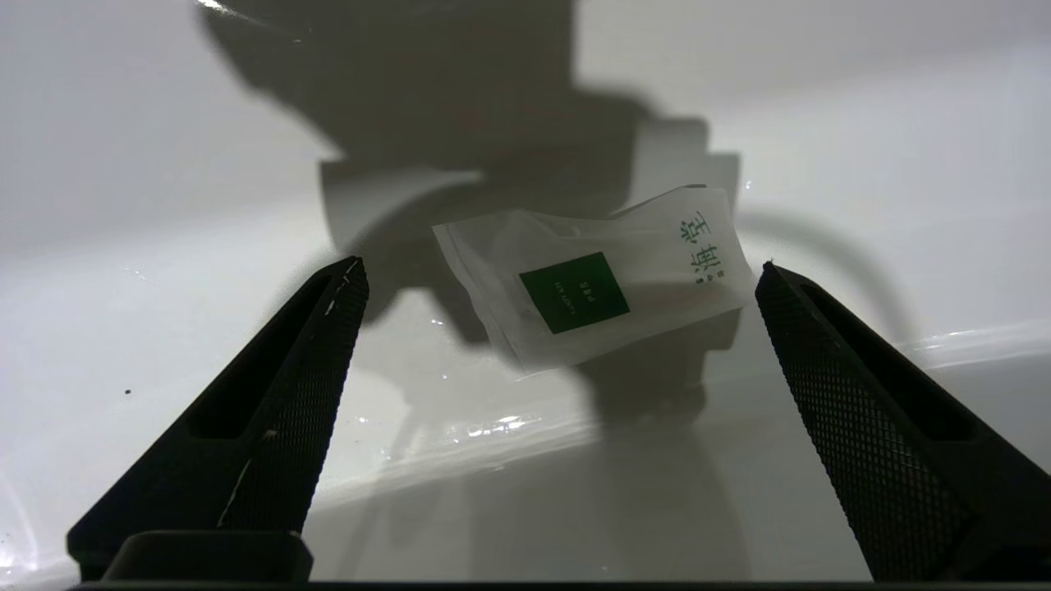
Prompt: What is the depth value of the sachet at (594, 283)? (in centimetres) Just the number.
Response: 17.1

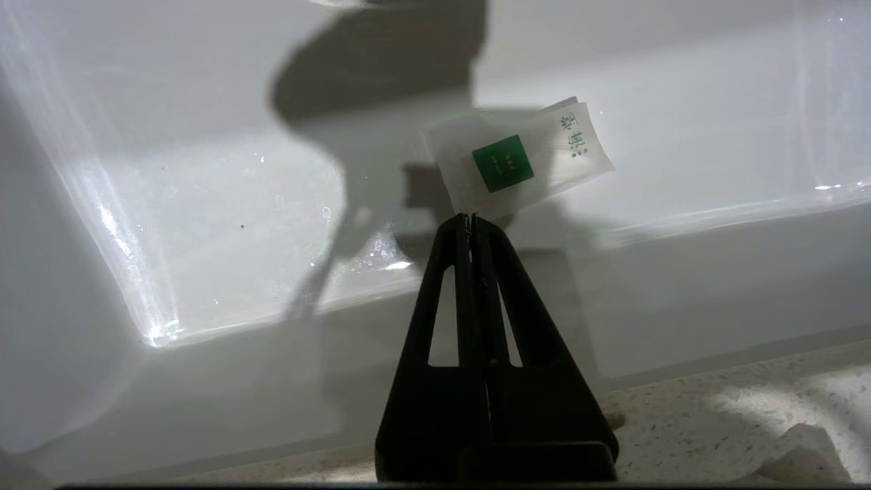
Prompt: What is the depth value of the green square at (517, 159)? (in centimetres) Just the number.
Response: 25.1

